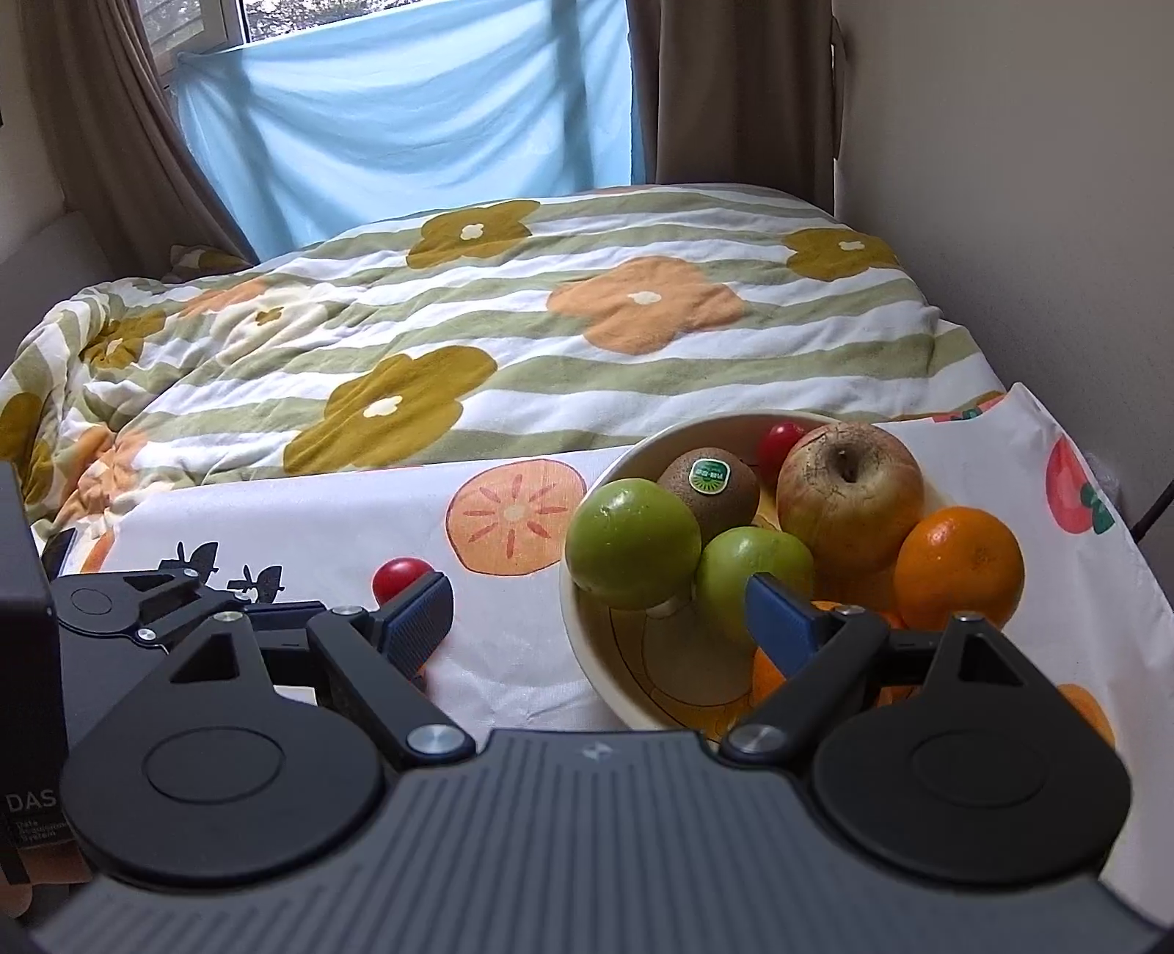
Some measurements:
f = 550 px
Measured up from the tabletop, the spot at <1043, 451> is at 1.8 centimeters.
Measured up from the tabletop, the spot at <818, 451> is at 6.2 centimeters.
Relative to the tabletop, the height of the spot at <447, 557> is 0.0 centimeters.
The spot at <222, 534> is 0.0 centimeters above the tabletop.
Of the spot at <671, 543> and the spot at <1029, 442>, the spot at <1029, 442> is lower.
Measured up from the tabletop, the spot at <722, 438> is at 2.7 centimeters.
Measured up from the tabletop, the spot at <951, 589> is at 6.5 centimeters.
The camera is 23.1 centimeters above the tabletop.
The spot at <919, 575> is 6.0 centimeters above the tabletop.
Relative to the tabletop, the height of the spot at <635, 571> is 5.2 centimeters.
